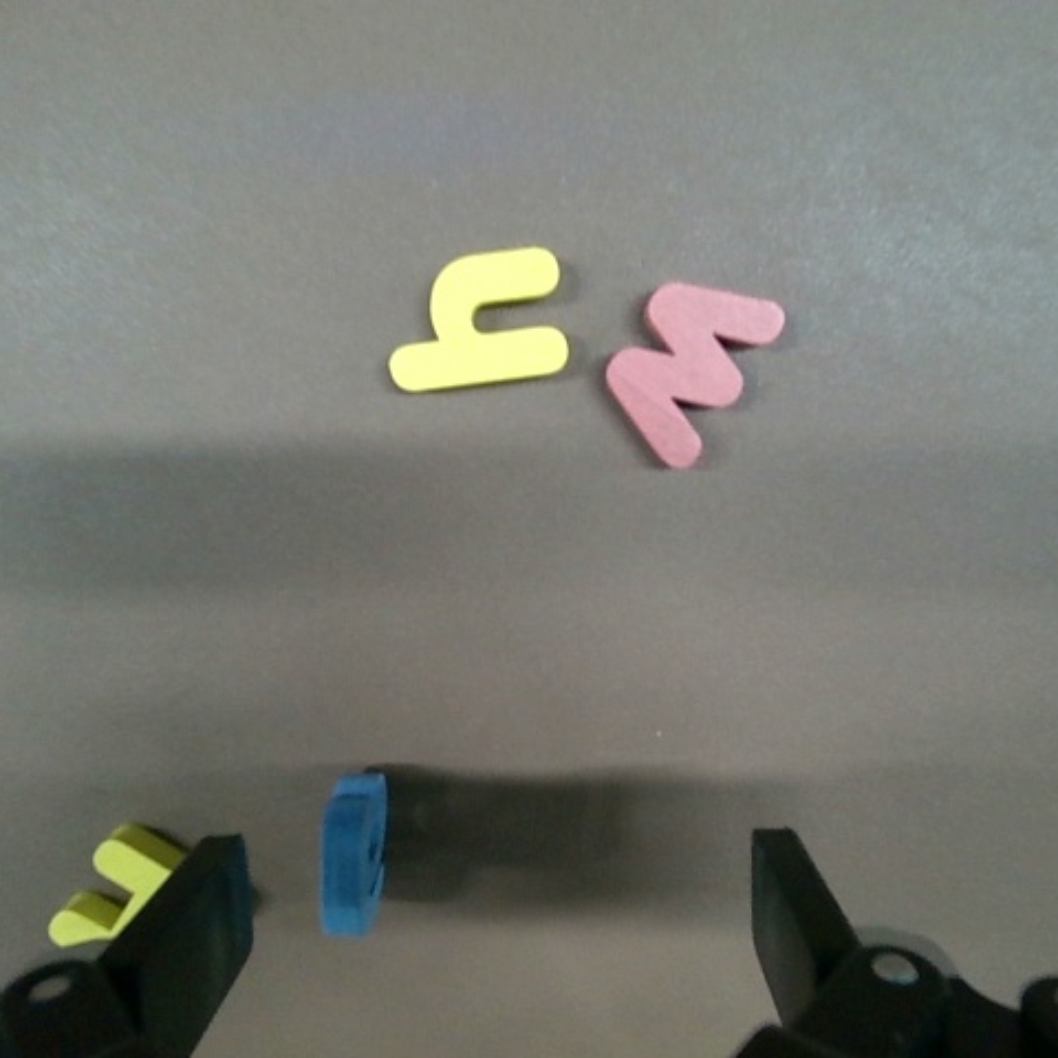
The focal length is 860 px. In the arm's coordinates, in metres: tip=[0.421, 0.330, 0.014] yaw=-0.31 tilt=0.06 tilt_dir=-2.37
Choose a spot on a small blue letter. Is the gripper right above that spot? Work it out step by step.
Small blue letter: at (351, 851)
Spot straight below the gripper: (509, 793)
Offset right in the picture ≈ -0.029 m
Offset up in the picture ≈ -0.002 m
Picture right, in the arm's axes = (cos(yaw), sin(yaw)) = (cos(-0.31), sin(-0.31)) = (0.952, -0.305)
Picture up, in the arm's axes = (-sin(yaw), cos(yaw)) = (0.305, 0.952)
Move = offset right × picture right + offset up × picture up = -0.029 × (0.952, -0.305) + (-0.002) × (0.305, 0.952) = (-0.028, 0.007) m
Target = tip + move = (0.421, 0.330) + (-0.028, 0.007) = (0.393, 0.337) m
Distance to move = √((-0.028)² + 0.007²) = 0.029 m
Lined up (within 0.02 m)? 0.029 ≥ 0.02, so no
